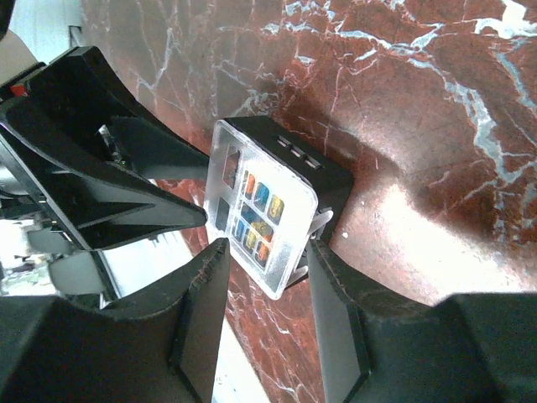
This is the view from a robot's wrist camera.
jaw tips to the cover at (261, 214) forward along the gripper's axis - 3.9 cm
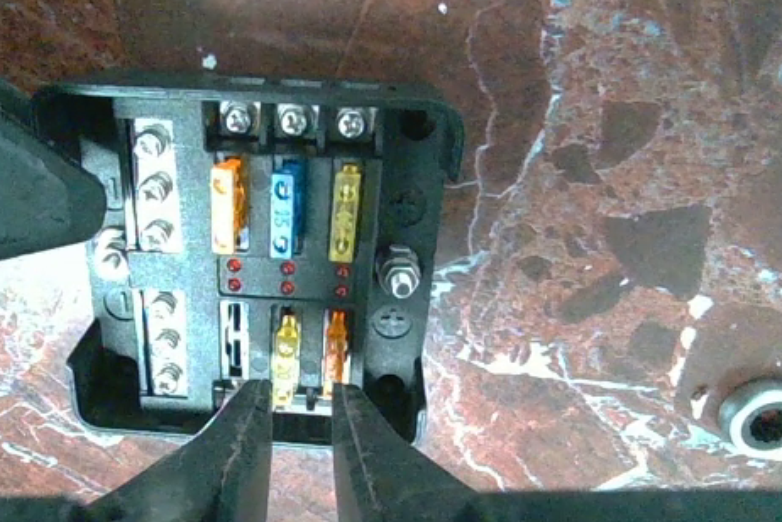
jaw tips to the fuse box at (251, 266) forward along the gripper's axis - 2.4 cm
